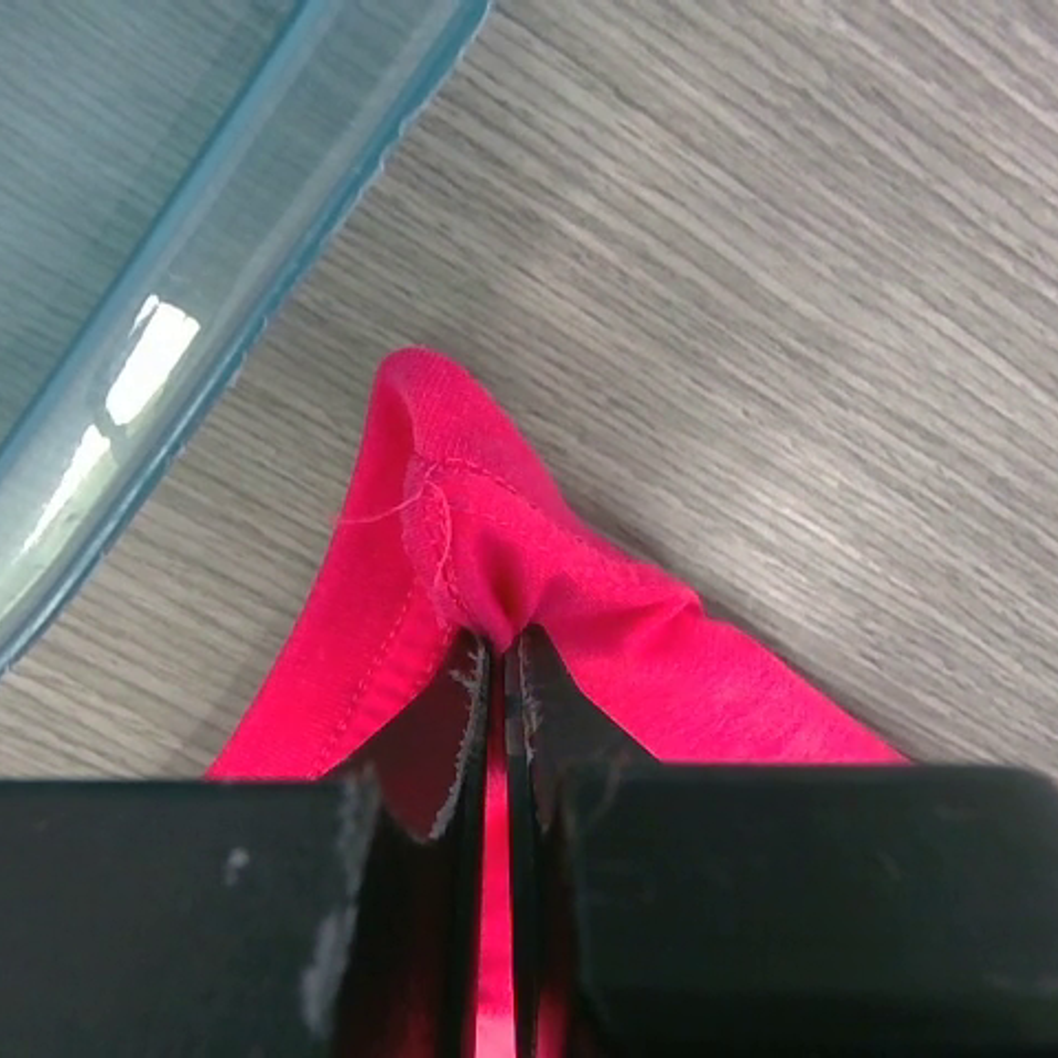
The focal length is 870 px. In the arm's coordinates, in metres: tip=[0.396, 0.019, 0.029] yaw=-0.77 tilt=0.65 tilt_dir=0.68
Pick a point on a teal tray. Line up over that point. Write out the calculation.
Teal tray: at (148, 419)
Going straight down, the gripper lands at: (498, 612)
Error right in the picture ~ -0.035 m
Error up in the picture ~ 0.044 m
Picture right, in the arm's axes = (cos(yaw), sin(yaw)) = (cos(-0.77), sin(-0.77)) = (0.718, -0.696)
Picture up, in the arm's axes = (-sin(yaw), cos(yaw)) = (0.696, 0.718)
Move = error right * picture right + error up * picture up = -0.035 * (0.718, -0.696) + 0.044 * (0.696, 0.718) = (0.005, 0.056) m
Target = tip + move = (0.396, 0.019) + (0.005, 0.056) = (0.401, 0.075) m
Length of the move = sqrt(0.005**2 + 0.056**2) = 0.056 m
Lined up to begin with (within 0.02 m)? 0.056 >= 0.02, so no
